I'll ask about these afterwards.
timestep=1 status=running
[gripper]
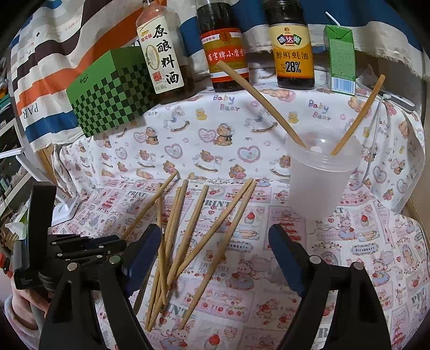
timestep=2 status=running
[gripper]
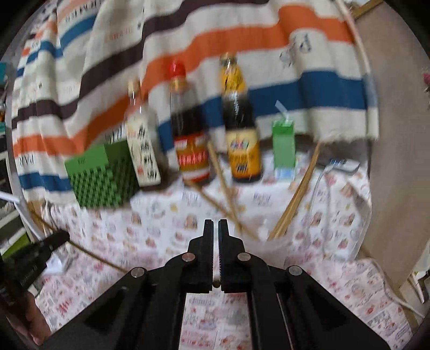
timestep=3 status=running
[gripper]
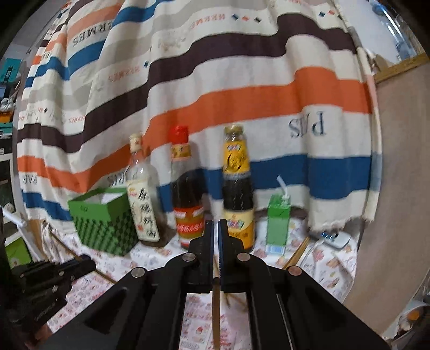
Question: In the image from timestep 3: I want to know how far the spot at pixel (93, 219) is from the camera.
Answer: 0.288 m

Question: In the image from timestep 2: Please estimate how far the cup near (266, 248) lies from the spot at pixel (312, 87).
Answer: 0.251 m

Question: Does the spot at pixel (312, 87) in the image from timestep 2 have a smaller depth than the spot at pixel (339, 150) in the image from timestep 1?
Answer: no

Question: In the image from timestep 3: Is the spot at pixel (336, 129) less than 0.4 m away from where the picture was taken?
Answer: yes

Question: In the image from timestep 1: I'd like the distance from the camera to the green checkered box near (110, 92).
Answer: 0.199 m

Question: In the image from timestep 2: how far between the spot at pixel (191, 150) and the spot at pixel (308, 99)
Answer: 0.230 m

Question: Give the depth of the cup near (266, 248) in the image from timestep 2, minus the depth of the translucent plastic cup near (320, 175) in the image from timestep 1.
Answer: 0.068 m

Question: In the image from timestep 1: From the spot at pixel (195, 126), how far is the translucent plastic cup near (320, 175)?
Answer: 0.186 m

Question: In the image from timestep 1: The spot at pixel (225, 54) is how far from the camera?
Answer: 0.181 m

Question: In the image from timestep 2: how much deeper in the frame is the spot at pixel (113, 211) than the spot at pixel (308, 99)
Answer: 0.123 m

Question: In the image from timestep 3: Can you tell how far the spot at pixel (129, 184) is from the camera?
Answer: 0.316 m

